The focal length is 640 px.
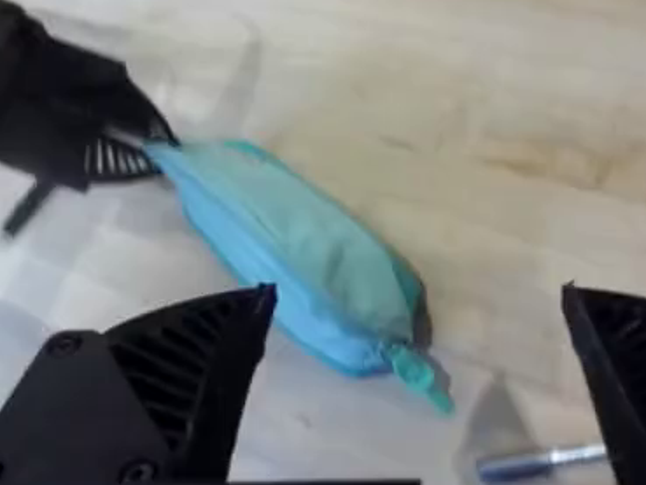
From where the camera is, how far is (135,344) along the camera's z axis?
6.05 inches

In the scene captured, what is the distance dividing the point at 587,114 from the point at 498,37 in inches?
3.91

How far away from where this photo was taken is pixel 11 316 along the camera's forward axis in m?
0.590

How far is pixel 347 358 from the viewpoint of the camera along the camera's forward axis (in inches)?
15.19

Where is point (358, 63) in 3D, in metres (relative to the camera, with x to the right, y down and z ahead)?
(0.029, -0.147, 0.528)

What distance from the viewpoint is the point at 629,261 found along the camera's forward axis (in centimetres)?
38.5

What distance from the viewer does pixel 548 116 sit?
442 mm

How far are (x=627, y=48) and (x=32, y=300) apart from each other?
522mm

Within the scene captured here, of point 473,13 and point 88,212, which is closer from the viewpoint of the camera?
point 473,13

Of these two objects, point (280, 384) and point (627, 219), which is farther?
point (280, 384)

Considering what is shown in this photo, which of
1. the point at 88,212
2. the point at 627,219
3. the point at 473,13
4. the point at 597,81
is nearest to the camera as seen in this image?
the point at 627,219

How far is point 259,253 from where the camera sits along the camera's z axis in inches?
15.74

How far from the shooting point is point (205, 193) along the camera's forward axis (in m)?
0.423

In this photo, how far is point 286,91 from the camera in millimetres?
549

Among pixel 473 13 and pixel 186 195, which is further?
pixel 473 13

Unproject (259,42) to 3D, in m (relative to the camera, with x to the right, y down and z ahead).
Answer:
(-0.054, -0.177, 0.582)

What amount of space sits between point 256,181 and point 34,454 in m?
0.325

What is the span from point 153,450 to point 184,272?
419 millimetres

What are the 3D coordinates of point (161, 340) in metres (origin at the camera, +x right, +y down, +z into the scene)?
(-0.037, 0.023, 0.155)

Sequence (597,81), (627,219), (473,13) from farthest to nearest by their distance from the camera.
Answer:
(473,13) → (597,81) → (627,219)

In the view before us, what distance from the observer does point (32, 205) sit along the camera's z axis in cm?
62.0

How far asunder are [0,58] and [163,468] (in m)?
0.354

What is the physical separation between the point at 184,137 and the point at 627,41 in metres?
0.369
